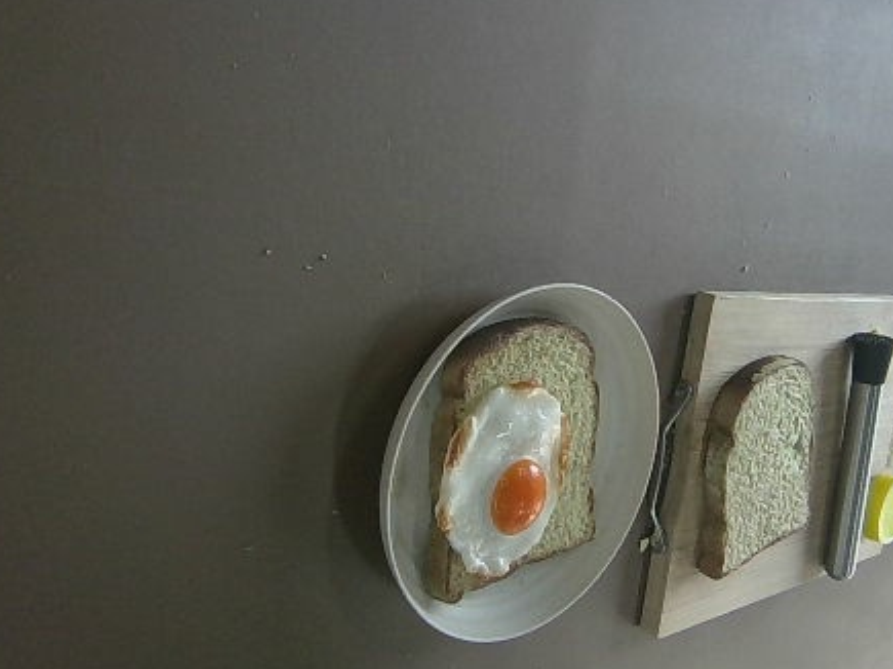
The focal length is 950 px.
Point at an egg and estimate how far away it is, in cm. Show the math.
Position in the image: (499, 487)
Edge pixels: (477, 574), (524, 383)
Span in pixels = sqrt((524 - 477)**2 + (574 - 383)**2) = 197 px
Actual span ~ 10.3 cm
Depth = focal length * actual span / span in pixels = 950 * 10.3 / 197 = 49.7 cm
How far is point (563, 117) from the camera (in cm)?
51.7
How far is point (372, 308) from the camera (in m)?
0.45
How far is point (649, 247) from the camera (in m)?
0.59
